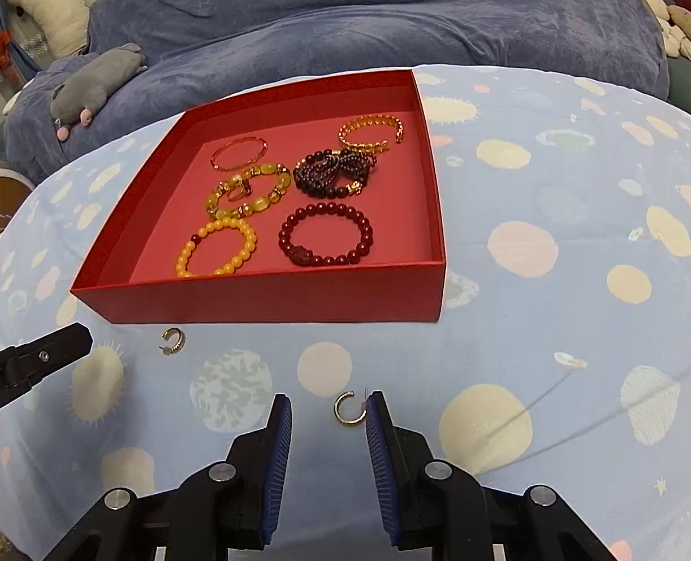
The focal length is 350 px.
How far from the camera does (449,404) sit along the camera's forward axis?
15.6 centimetres

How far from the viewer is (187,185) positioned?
31.4 centimetres

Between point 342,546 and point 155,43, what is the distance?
1642mm

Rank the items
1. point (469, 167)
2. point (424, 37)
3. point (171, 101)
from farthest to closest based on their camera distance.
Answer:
point (171, 101) → point (424, 37) → point (469, 167)

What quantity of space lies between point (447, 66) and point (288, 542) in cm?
51.7

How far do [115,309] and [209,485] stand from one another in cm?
19.0

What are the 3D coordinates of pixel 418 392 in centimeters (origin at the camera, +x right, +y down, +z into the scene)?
(3.6, 5.4, 16.3)

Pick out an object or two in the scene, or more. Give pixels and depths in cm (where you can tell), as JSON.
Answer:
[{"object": "red tray", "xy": [268, 301], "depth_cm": 18.0}, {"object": "dark red bead bracelet", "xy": [325, 235]}, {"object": "yellow bead bracelet", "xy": [216, 249]}]

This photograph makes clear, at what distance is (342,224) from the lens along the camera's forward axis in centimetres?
23.8

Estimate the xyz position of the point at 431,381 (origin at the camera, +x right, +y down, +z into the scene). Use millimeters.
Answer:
(43, 49, 165)

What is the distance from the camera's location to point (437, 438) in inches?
5.82

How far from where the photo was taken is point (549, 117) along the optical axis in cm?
29.4

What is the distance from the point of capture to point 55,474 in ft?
0.52

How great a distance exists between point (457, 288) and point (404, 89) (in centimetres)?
21.7

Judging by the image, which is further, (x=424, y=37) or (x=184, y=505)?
(x=424, y=37)

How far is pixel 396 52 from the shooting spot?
28.14 inches

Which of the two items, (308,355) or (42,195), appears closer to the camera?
(308,355)

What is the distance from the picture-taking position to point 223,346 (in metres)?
0.20
